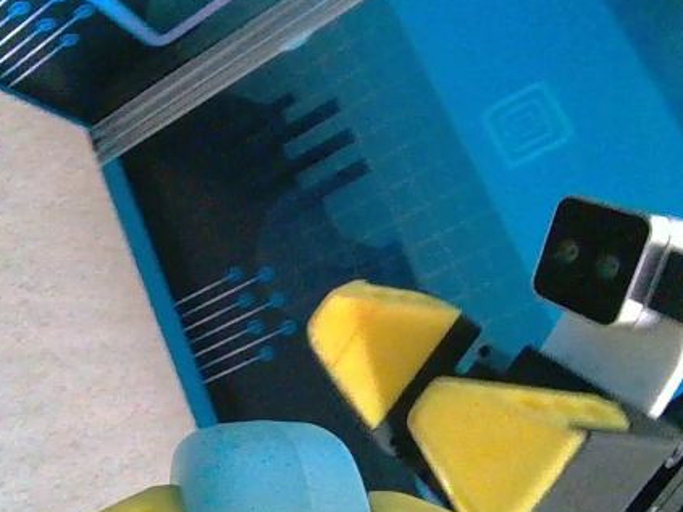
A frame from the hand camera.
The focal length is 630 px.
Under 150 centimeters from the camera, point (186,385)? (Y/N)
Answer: Y
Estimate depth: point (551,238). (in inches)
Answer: Close to 9.9 inches.
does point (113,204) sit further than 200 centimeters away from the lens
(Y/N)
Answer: N
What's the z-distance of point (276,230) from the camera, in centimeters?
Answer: About 78.8 centimeters.
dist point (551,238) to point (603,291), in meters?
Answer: I get 0.030 meters.
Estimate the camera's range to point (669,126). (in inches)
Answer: Looks like 26.8 inches.
